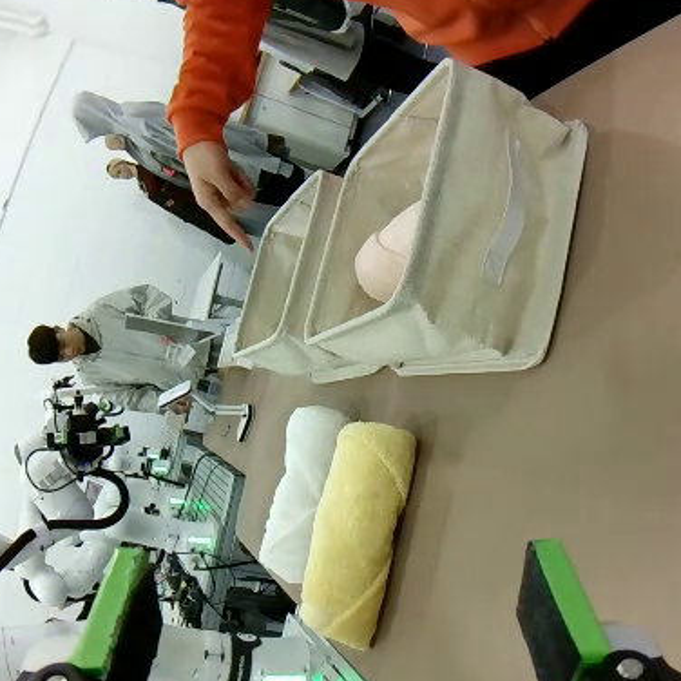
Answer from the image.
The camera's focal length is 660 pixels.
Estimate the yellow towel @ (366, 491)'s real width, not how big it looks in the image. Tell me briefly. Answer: A grasp on the yellow towel @ (366, 491) requires a jaw opening of about 7.4 centimetres.
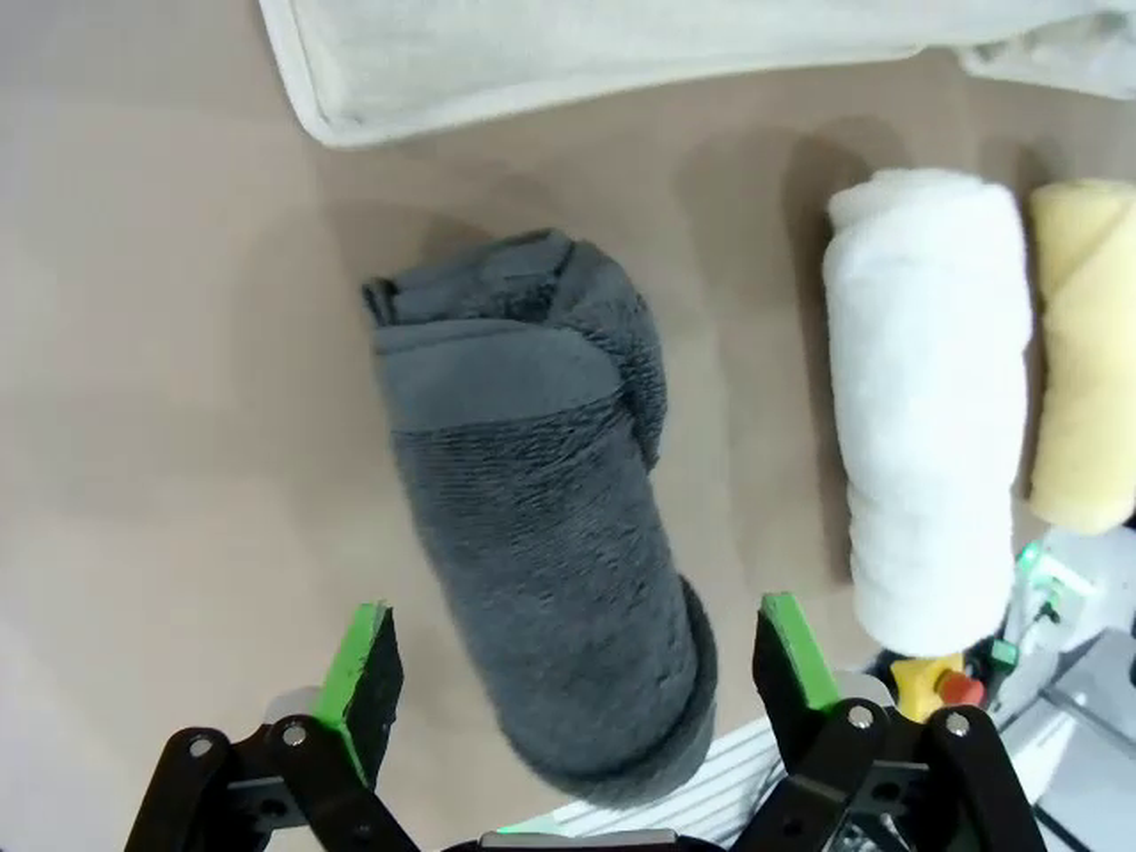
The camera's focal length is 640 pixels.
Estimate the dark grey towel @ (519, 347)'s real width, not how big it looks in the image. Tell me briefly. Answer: A grasp on the dark grey towel @ (519, 347) requires a jaw opening of about 6.7 centimetres.
